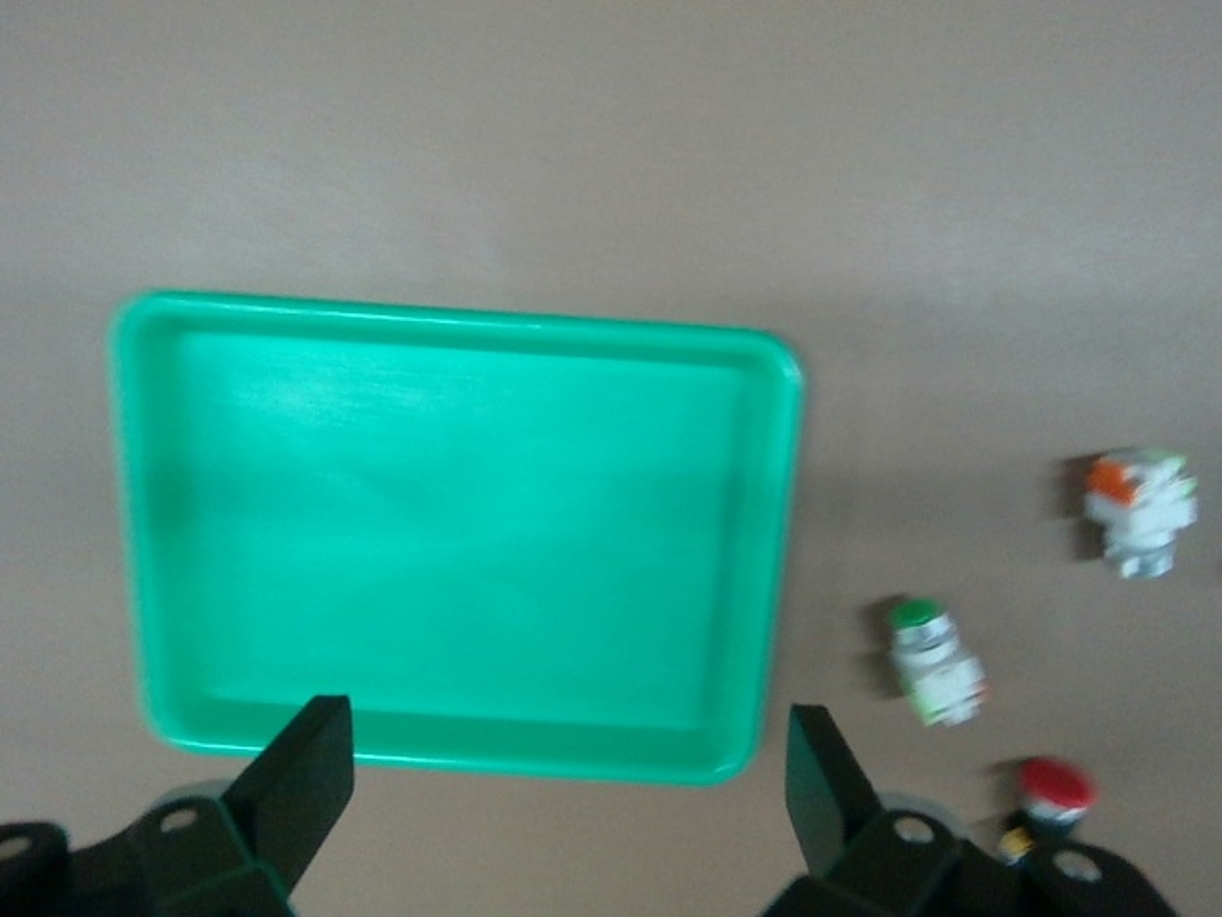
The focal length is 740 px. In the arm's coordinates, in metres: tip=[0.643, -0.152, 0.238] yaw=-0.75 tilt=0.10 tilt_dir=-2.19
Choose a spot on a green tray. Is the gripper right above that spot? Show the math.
Green tray: pixel (493, 526)
Going straight down, the gripper lands at: (592, 500)
Offset right in the image ≈ -0.054 m
Offset up in the image ≈ -0.014 m
Image right, in the arm's axes = (cos(yaw), sin(yaw)) = (cos(-0.75), sin(-0.75)) = (0.732, -0.682)
Image up, in the arm's axes = (-sin(yaw), cos(yaw)) = (0.682, 0.732)
Move = offset right * image right + offset up * image up = -0.054 * (0.732, -0.682) + (-0.014) * (0.682, 0.732) = (-0.049, 0.027) m
New position = tip + move = (0.643, -0.152) + (-0.049, 0.027) = (0.594, -0.125) m
Distance to move = sqrt((-0.049)^2 + 0.027^2) = 0.056 m
Lined up (within 0.02 m)? 0.056 >= 0.02, so no
